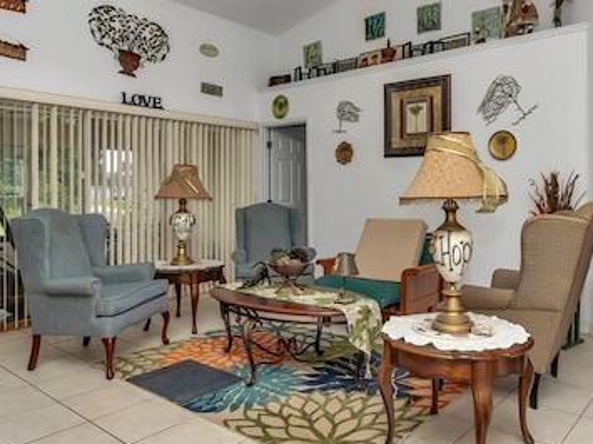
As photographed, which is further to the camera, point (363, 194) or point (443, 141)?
point (363, 194)

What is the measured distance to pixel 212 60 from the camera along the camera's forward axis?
19.8ft

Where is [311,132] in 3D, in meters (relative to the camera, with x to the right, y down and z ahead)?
(0.21, -1.10, 5.91)

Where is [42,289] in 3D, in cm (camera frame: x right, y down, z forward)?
(-161, 42, 343)

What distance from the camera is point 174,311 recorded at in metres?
5.14

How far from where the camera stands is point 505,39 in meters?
4.18

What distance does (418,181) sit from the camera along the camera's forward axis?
2.09m

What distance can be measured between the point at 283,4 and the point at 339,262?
356 cm

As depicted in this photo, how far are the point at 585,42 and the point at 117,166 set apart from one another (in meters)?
4.55

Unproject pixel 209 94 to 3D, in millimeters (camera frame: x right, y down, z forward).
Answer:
(-1018, -1559, 6007)

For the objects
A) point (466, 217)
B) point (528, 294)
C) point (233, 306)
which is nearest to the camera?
point (528, 294)

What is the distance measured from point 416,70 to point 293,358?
3.12 m

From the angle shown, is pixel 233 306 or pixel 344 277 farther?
pixel 344 277

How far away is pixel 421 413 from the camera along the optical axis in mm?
2622

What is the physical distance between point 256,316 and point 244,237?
1976 mm

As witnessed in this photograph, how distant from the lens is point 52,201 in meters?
4.82

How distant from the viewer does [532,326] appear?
2.53m

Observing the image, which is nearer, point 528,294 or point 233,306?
point 528,294

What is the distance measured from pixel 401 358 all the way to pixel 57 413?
195 cm

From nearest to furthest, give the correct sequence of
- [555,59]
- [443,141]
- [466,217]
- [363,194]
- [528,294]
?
[443,141], [528,294], [555,59], [466,217], [363,194]

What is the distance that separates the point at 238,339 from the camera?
408 centimetres

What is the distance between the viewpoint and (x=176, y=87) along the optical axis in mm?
5691

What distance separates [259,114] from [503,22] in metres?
3.28
